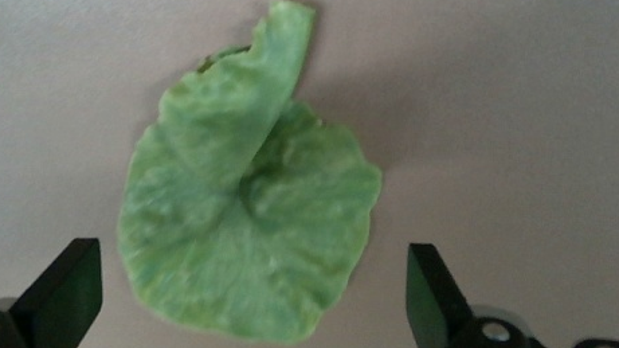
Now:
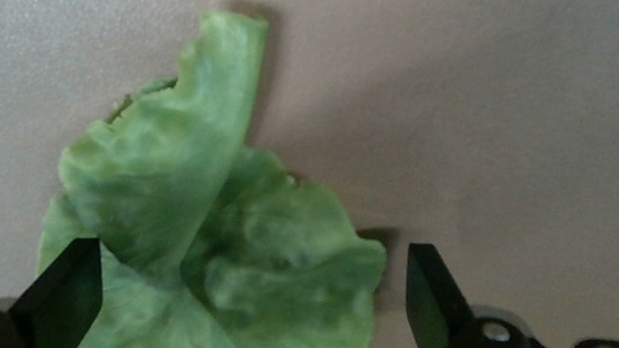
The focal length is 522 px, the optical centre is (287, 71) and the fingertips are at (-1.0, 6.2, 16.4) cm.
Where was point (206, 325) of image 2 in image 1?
[247, 229]
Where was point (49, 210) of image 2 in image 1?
[143, 136]
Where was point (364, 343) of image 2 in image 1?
[361, 247]
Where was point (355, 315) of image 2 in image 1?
[356, 226]
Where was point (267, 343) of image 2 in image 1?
[291, 244]
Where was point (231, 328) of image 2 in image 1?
[266, 231]
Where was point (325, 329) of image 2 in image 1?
[334, 236]
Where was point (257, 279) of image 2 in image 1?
[288, 195]
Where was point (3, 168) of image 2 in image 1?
[110, 104]
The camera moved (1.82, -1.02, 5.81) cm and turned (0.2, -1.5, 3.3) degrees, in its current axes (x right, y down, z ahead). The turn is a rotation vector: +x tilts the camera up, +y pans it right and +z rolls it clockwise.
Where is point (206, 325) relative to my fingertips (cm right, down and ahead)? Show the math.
Same point in image 1: (247, 229)
Lens distortion: small
Without the rotation = (247, 229) rotated by (-0.2, 1.5, -3.3) degrees = (270, 232)
Parallax in y = 232 - 325 = -93 px
Pixels from centre = 232 - 71 = 161 px
Depth = (focal length * move down - pixels from centre * move ahead) / parallax = (522 * (-1.02) - 161 * 5.81) / (-93) = (-532.44 - 935.41) / (-93) = -1467.85 / (-93) = 15.8 cm
Right of the camera = (x - centre x) * depth / focal length = (206 - 287) * 15.8 / 522 = -2.5 cm
Down from the camera = (y - centre y) * depth / focal length = (325 - 71) * 15.8 / 522 = 7.7 cm
Offset = (right, down, depth) - fingertips = (-2.5, 7.7, 15.8) - (-1.0, 6.2, 16.4) = (-1.5, 1.5, -0.6) cm
Is that point where the fingertips would close? maybe
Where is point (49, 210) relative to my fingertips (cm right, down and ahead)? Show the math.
Same point in image 1: (143, 136)
Lens distortion: small
Without the rotation = (143, 136) rotated by (-0.2, 1.5, -3.3) degrees = (162, 145)
Parallax in x = 162 - 49 = 113 px
Pixels from centre = 162 - 287 = -125 px
Depth = (focal length * move right - pixels from centre * move ahead) / parallax = (522 * 1.82 - (-125) * 5.81) / 113 = (950.04 - (-726.25)) / 113 = 1676.29 / 113 = 14.8 cm
Right of the camera = (x - centre x) * depth / focal length = (49 - 287) * 14.8 / 522 = -6.7 cm
Down from the camera = (y - centre y) * depth / focal length = (210 - 71) * 14.8 / 522 = 3.9 cm
Offset = (right, down, depth) - fingertips = (-6.7, 3.9, 14.8) - (-1.0, 6.2, 16.4) = (-5.7, -2.3, -1.6) cm
Is that point where the fingertips would close? no
